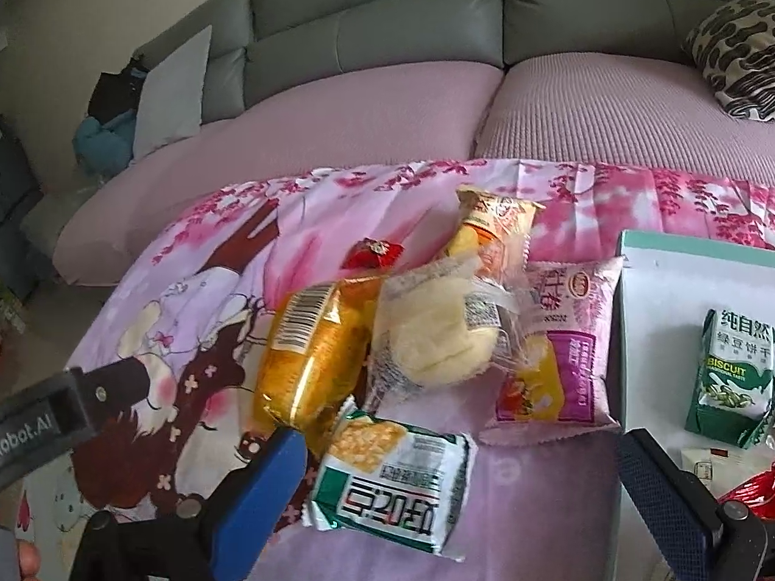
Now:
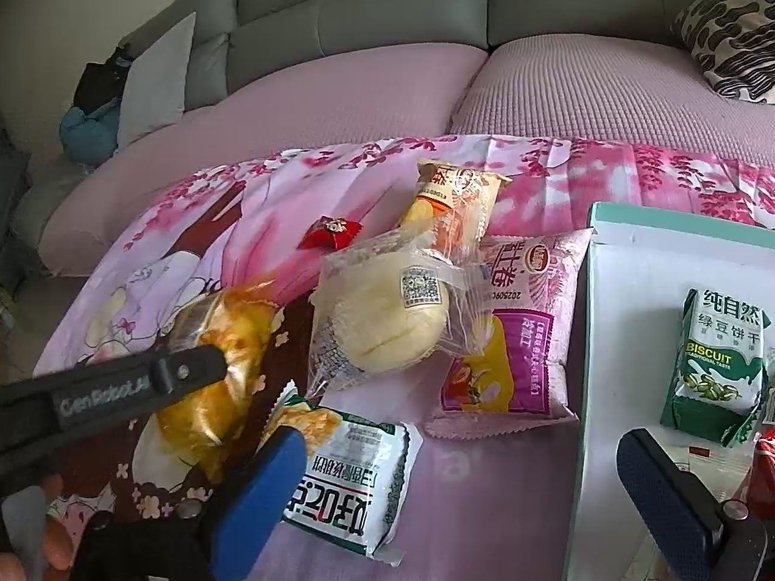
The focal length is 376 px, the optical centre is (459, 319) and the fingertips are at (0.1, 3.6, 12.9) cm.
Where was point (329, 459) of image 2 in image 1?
[396, 467]
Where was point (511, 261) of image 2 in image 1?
[556, 287]
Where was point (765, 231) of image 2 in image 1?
out of view
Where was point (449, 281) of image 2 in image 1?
[504, 305]
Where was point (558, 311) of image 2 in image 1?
[599, 332]
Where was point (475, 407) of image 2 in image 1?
[527, 417]
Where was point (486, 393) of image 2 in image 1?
[538, 404]
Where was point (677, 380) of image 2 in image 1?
[699, 390]
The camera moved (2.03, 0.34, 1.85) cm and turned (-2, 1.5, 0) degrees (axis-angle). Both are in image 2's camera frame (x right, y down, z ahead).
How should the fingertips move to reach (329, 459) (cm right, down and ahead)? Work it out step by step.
Same point in image 1: (396, 467)
Lens distortion: too large to triangulate
Depth by eye ≈ 13.5 cm
Right of the camera ≈ -5.1 cm
Down from the camera ≈ 5.5 cm
From the fingertips = (right, down, depth) − fingertips = (-5.1, 5.5, 13.5) − (0.1, 3.6, 12.9) = (-5.2, 1.9, 0.6) cm
Would the fingertips close on that exact spot? no
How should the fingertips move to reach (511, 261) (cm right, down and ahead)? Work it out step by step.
Same point in image 1: (556, 287)
Lens distortion: small
Without the rotation = (556, 287) rotated by (2, -1.5, 0) degrees = (546, 274)
Disparity in x = 546 − 511 = 35 px
Pixels from centre = 546 − 459 = 87 px
Depth = (focal length × move right − pixels from centre × move ahead) ÷ disparity = (376 × 2.03 − 87 × 1.85) ÷ 35 = (763.28 − 160.95) ÷ 35 = 602.33 ÷ 35 = 17.2 cm
Right of the camera = (x − centre x) × depth ÷ focal length = (511 − 459) × 17.2 ÷ 376 = 2.4 cm
Down from the camera = (y − centre y) × depth ÷ focal length = (261 − 319) × 17.2 ÷ 376 = -2.7 cm
From the fingertips = (right, down, depth) − fingertips = (2.4, -2.7, 17.2) − (0.1, 3.6, 12.9) = (2.3, -6.3, 4.3) cm
Would the fingertips close on that exact spot? no
